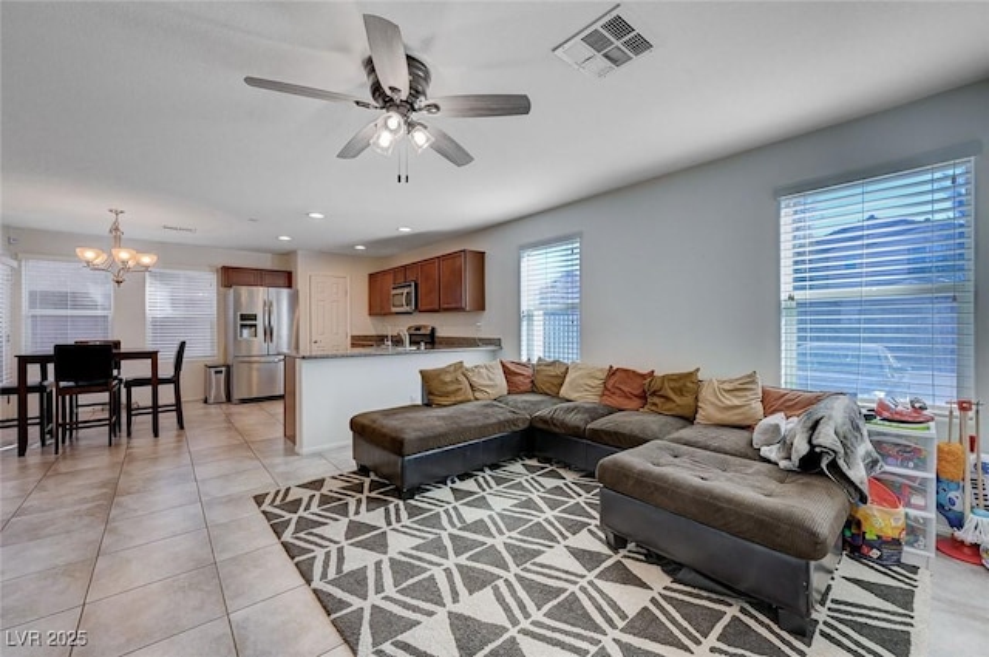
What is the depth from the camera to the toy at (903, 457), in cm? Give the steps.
Edge pixels: (874, 447), (926, 453)
Actual size across the view ≈ 29.2 cm
Apparent size = √((926 − 874)² + (453 − 447)²) = 52 px
Focal length ≈ 400 px
Distance = focal length × actual size / apparent size = 400 × 29.2 / 52 = 224.6 cm
